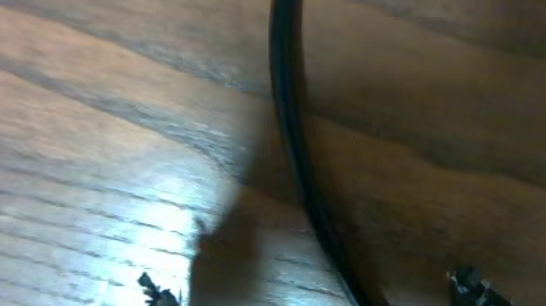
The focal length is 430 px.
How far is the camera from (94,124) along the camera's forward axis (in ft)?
0.333

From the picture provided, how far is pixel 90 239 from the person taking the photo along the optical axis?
0.348 feet

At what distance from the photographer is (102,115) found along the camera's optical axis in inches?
3.97

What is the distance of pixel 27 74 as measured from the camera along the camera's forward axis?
0.102m

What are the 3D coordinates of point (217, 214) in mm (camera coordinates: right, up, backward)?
(-13, -14, -100)

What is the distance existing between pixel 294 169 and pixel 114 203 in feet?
0.144

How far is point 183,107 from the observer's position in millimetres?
98

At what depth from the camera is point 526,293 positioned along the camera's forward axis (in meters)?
0.092

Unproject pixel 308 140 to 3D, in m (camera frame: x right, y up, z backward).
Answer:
(0.008, 0.003, -0.094)

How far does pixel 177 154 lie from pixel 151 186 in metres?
0.010

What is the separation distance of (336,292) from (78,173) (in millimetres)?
67

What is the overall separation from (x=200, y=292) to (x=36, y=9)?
0.074 meters

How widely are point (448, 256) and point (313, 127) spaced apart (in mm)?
42

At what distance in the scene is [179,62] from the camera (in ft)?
0.317

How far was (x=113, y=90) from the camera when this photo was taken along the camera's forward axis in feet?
0.327

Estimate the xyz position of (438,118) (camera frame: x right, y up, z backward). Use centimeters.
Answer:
(3.5, 0.8, -9.0)

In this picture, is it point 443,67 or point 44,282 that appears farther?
point 44,282

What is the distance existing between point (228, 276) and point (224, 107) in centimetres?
4.0

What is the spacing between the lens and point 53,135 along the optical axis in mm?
103
